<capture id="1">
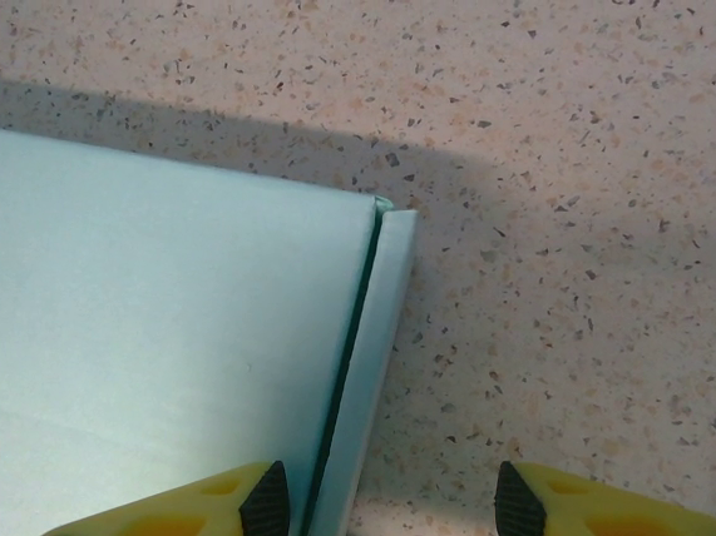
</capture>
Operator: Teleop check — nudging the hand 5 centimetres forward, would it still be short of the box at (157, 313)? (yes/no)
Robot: No
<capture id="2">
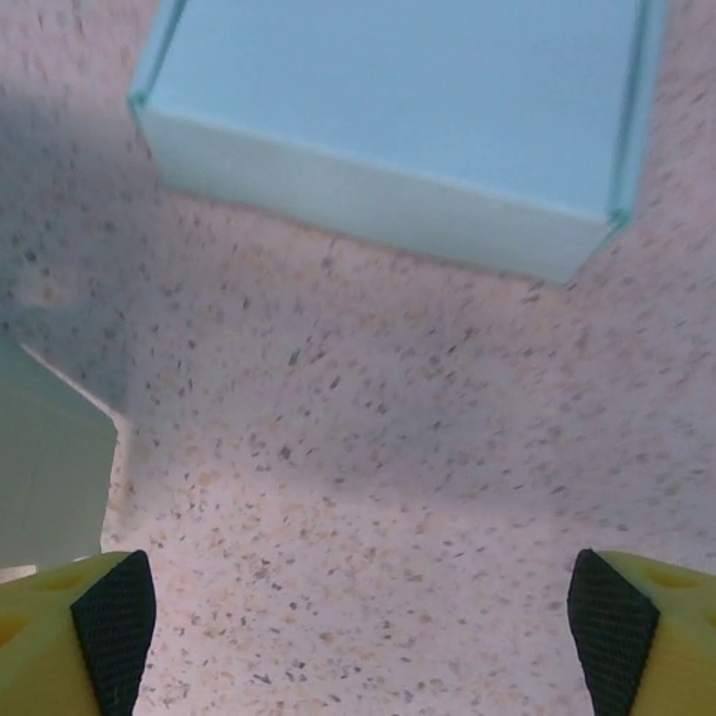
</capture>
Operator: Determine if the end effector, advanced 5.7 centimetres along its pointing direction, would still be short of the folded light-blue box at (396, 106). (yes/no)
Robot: Yes
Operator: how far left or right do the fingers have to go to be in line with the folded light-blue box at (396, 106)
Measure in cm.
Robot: Right: 1.1 centimetres
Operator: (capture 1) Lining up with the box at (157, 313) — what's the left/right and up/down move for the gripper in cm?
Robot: Left: 5.1 centimetres / up: 2.3 centimetres
